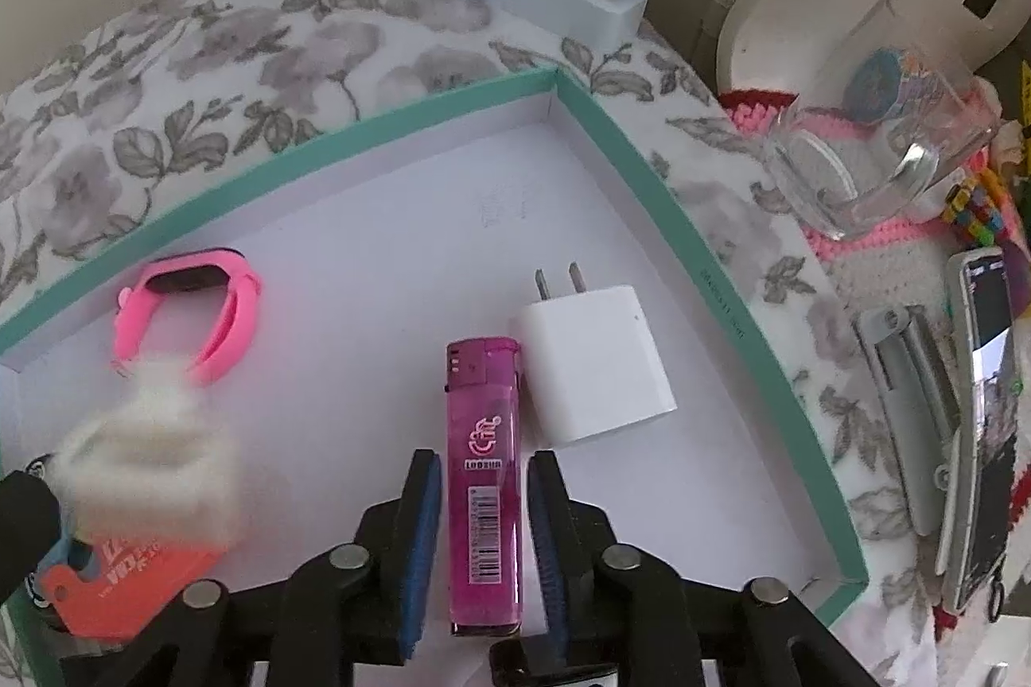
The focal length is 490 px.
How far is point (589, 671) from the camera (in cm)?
10.4
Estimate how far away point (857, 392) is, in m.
0.167
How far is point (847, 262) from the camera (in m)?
0.201
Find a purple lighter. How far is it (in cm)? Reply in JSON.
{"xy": [485, 510], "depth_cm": 12.3}
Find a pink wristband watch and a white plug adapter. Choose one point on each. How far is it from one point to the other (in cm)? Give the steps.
Pink wristband watch: pixel (212, 269), depth ≈ 15.7 cm
White plug adapter: pixel (596, 377), depth ≈ 13.7 cm
Gap in the image plane ≈ 13.4 cm
Depth gap = 15.7 - 13.7 = 2.0 cm
Total distance = √(gap in the image plane² + depth gap²) = √(13.4² + 2.0²) = 13.5 cm
